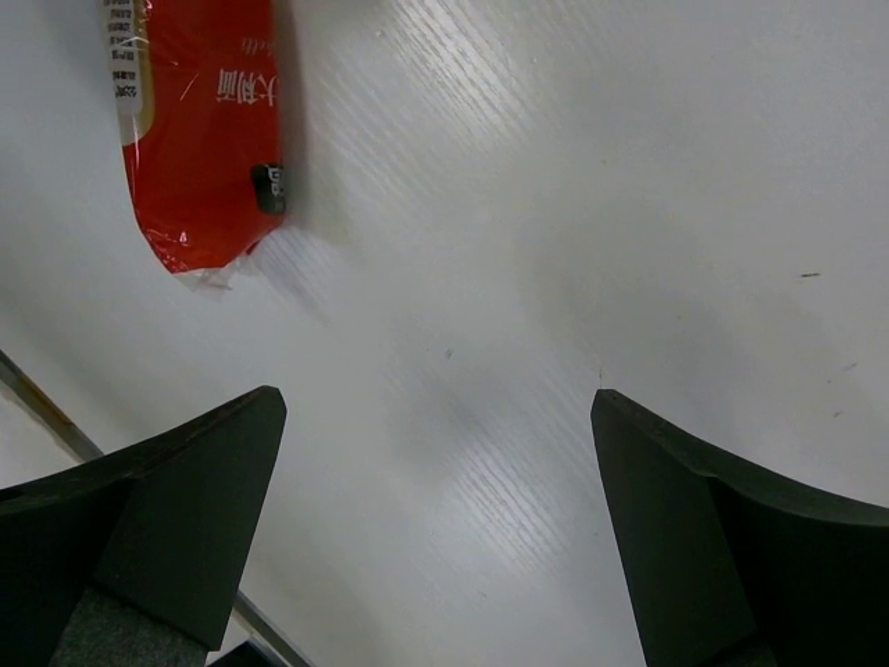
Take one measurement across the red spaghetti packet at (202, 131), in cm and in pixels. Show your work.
Actual span ≈ 5.6 cm
Edge pixels: (122, 138), (278, 125)
Span in pixels = √((278 − 122)² + (138 − 125)²) = 157 px
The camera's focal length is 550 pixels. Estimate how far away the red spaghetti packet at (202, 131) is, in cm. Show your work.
Depth = focal length × actual span / span in pixels = 550 × 5.6 / 157 = 19.6 cm
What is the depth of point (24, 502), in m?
0.072
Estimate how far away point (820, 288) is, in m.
0.227
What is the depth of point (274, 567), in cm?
31.0
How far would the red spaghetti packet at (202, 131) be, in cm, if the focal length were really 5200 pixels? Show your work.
Depth = focal length × actual span / span in pixels = 5200 × 5.6 / 157 = 185.5 cm
